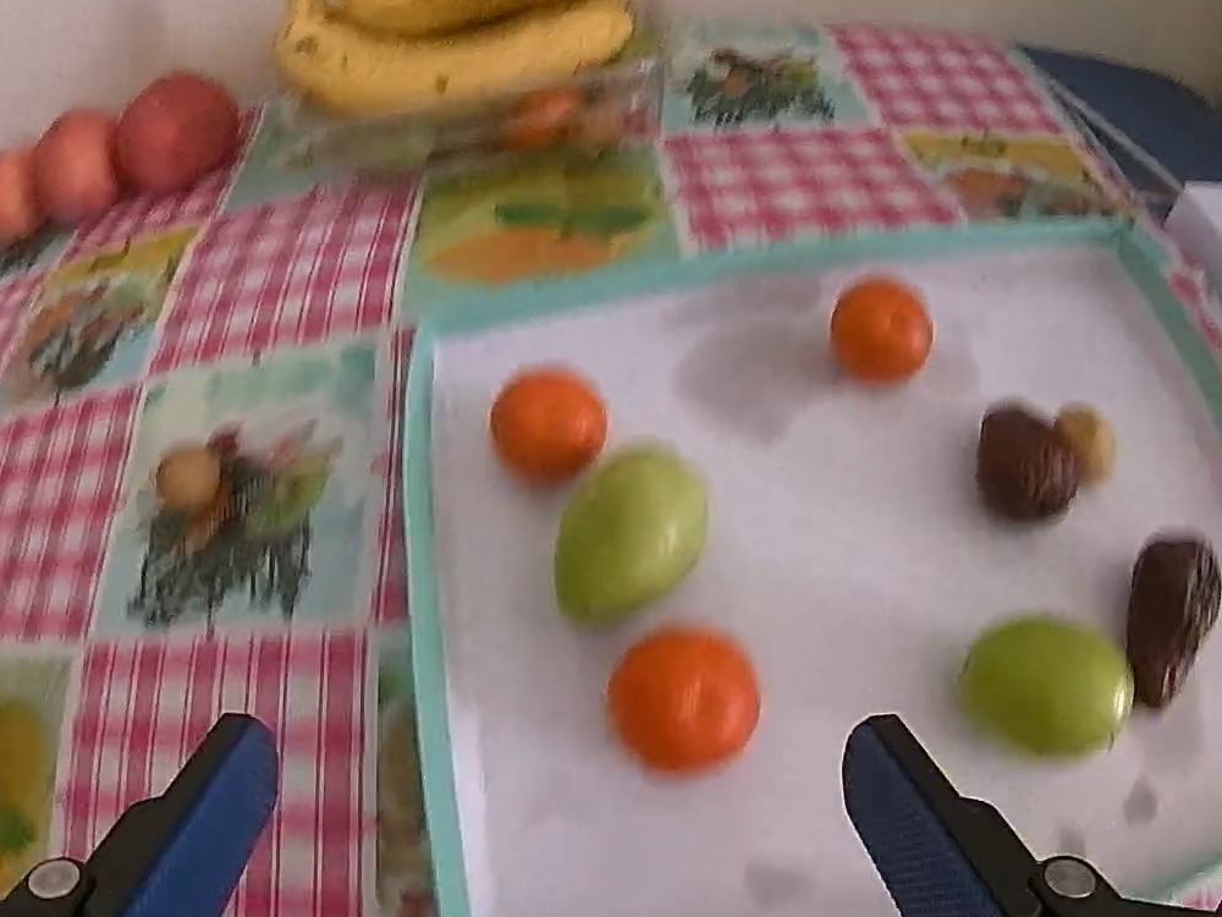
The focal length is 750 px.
(1) From what you can see, is the tangerine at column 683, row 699 too wide to fit between fingers opened to 6 centimetres? Format: JSON
Solution: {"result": false}
(2) To place the tangerine at the white tray at column 622, row 909, would a person move it down or up in the picture? Format: JSON
Solution: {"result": "down"}
(3) Is the green mango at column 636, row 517 less than 2 centimetres in width? Format: JSON
Solution: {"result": false}
(4) Determine whether the tangerine is down or up from the green mango in the image. Format: JSON
Solution: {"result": "down"}
